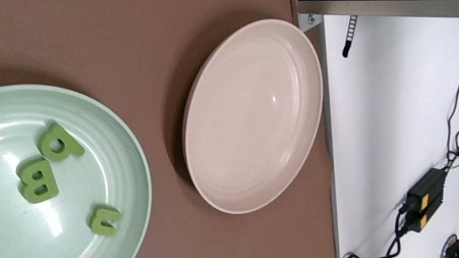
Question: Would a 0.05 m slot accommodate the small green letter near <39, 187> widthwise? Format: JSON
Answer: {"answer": true}

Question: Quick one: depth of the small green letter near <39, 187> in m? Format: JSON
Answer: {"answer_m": 0.296}

